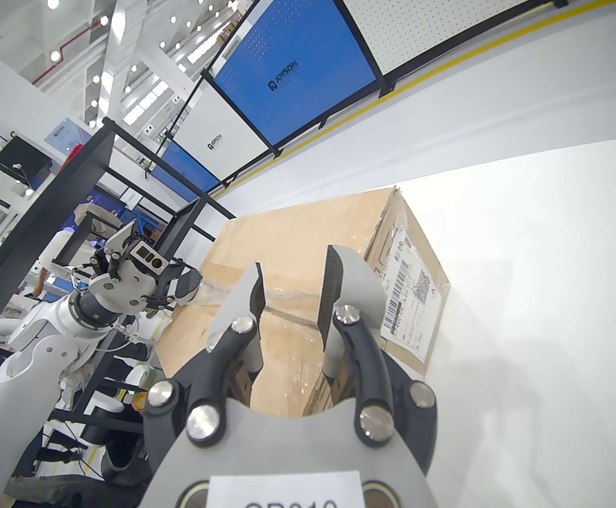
the point at x=69, y=311 further than 10 centimetres from cam Answer: yes
Which is closest to the camera between the point at x=436, y=168 and the white shipping label at x=409, y=309? Answer: white shipping label at x=409, y=309
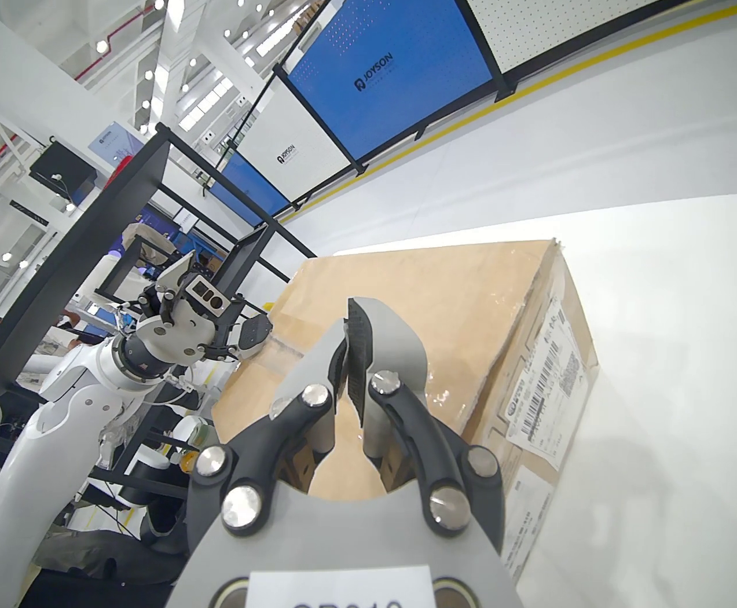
the label at x=547, y=370 further than 8.1 centimetres from cam Answer: yes
Which is closest to the camera between the point at x=95, y=387 and the point at x=109, y=124? Answer: point at x=95, y=387
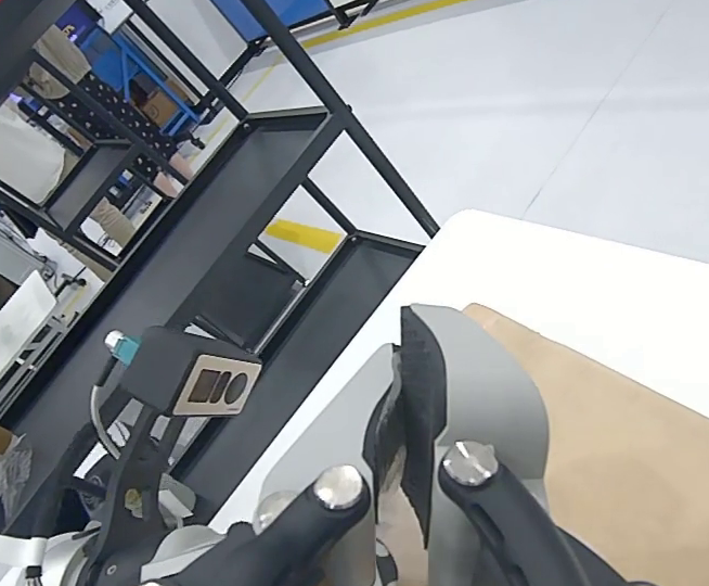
the black metal rack at x=263, y=179 further than 130 centimetres from cam Answer: no
Which is closest to the camera between the point at x=376, y=43 and the point at x=640, y=65? Answer: point at x=640, y=65
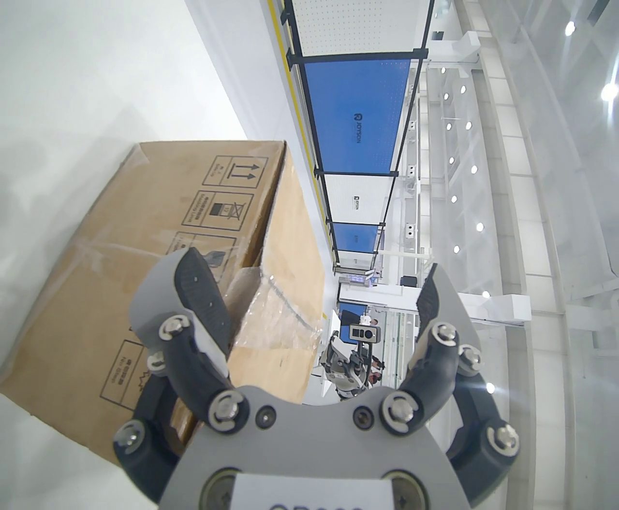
the box at x=193, y=228 further than 40 centimetres from cam Answer: no
Which is closest to the camera between the point at x=344, y=35 and the point at x=460, y=228? Answer: point at x=344, y=35
